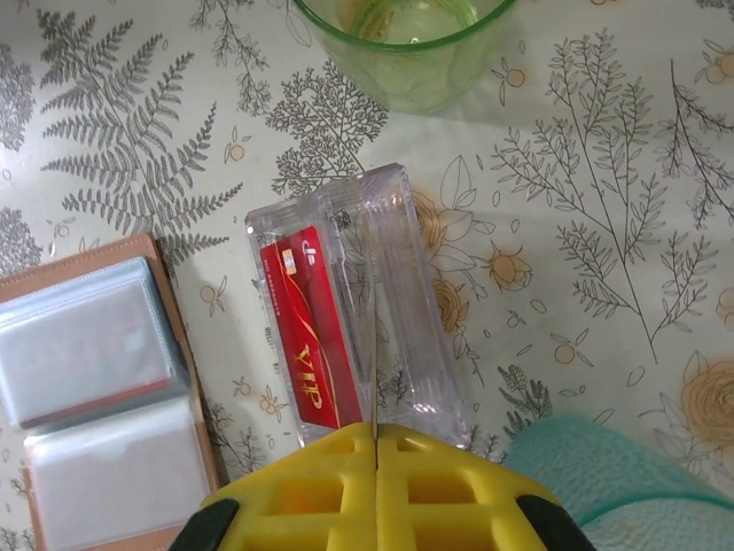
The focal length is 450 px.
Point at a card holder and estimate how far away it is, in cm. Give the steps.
Pixel: (90, 350)
Endpoints: (63, 283), (103, 413)
Size in pixels = √((103 - 63)² + (413 - 283)²) = 136 px
Physical size ≈ 7.0 cm
Depth = focal length · physical size / size in pixels = 450 · 7.0 / 136 = 23.2 cm
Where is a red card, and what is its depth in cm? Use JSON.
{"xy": [294, 263], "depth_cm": 19.3}
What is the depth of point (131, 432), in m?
0.226
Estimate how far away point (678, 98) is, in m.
0.202
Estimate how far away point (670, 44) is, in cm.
20.2
